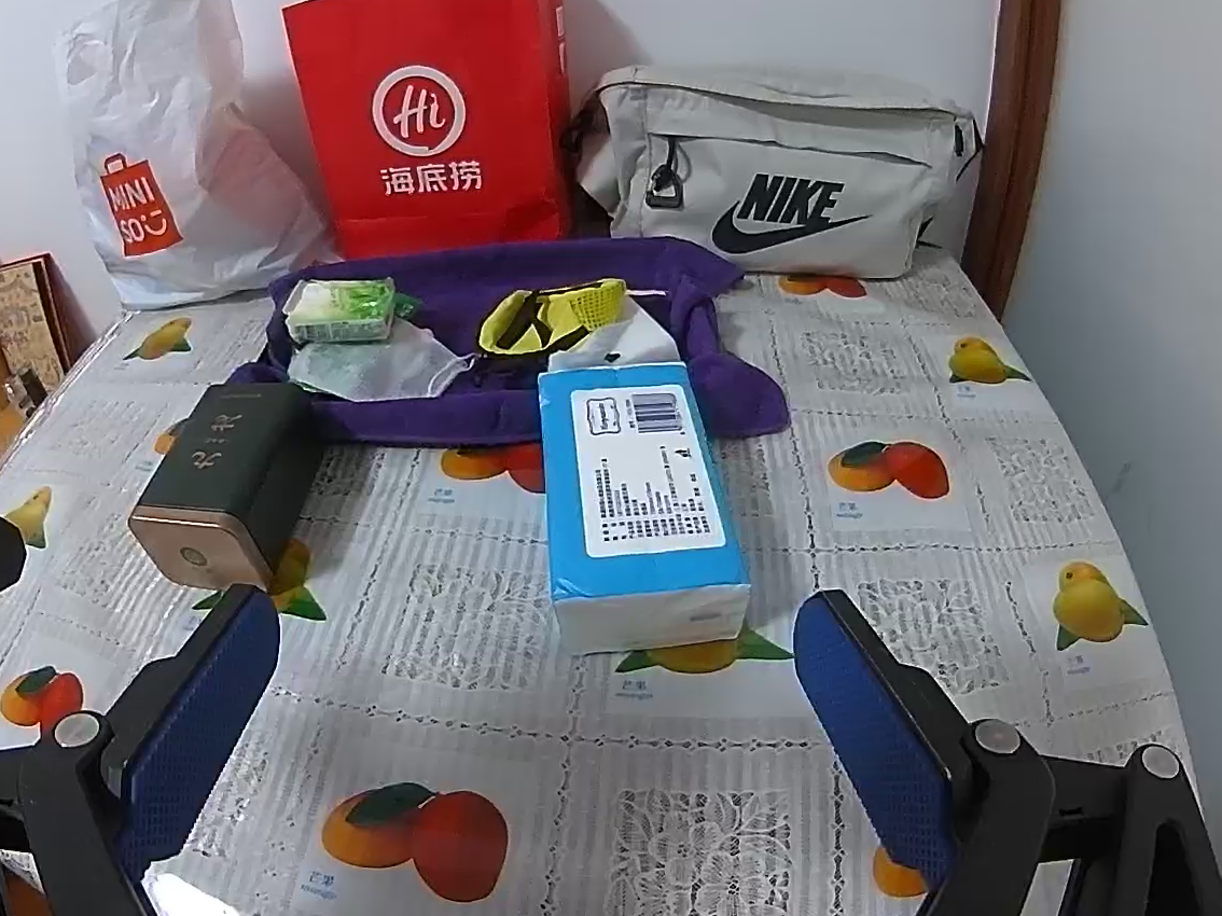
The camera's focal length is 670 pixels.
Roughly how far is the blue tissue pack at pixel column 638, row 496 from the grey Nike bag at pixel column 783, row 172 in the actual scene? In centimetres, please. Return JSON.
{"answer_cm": 35.1}
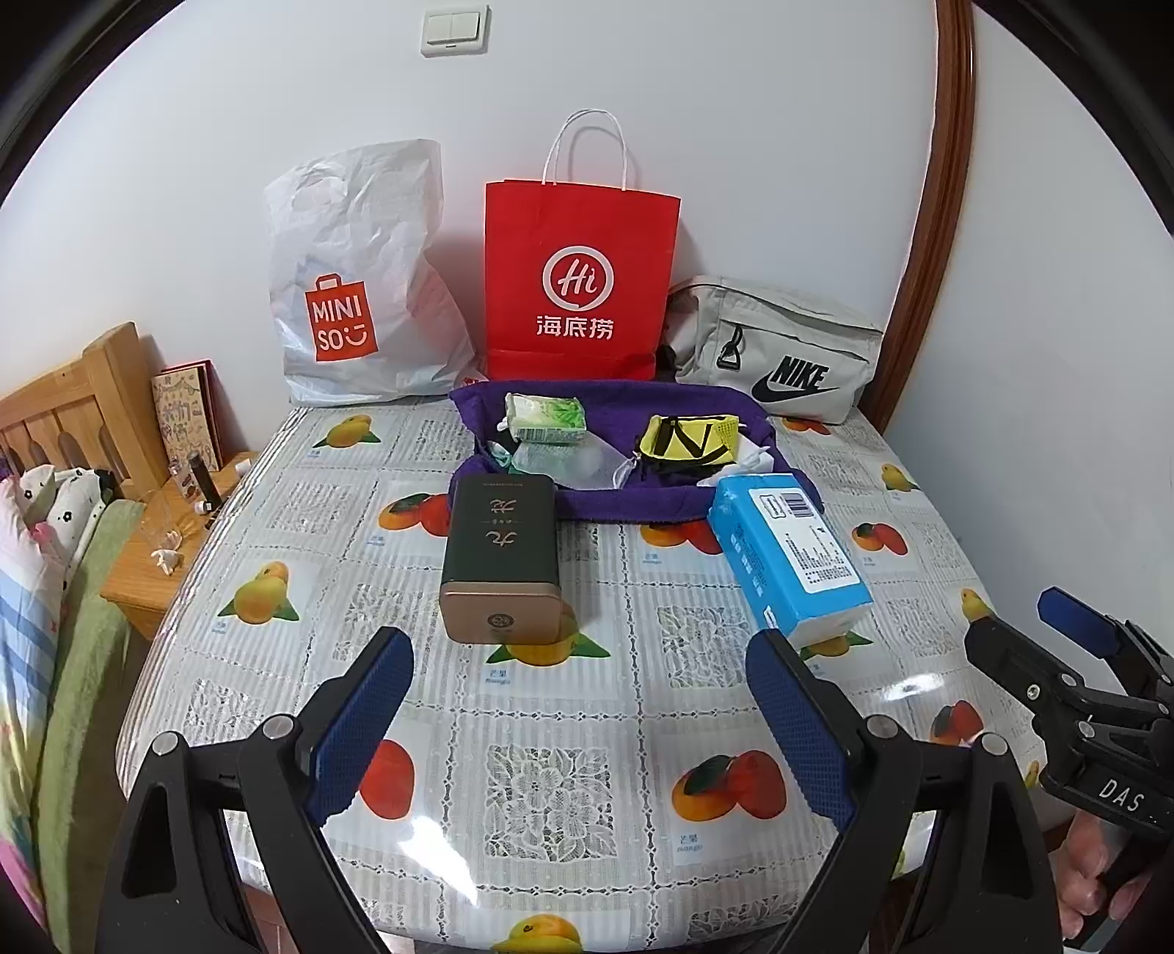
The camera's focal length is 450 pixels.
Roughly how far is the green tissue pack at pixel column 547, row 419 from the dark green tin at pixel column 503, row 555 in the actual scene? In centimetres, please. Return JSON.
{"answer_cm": 16.7}
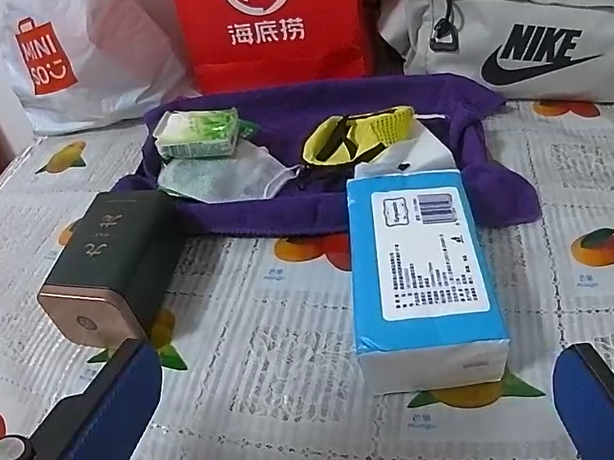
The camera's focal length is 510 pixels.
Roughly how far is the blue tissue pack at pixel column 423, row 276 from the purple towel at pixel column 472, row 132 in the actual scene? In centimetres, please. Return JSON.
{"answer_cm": 20.4}
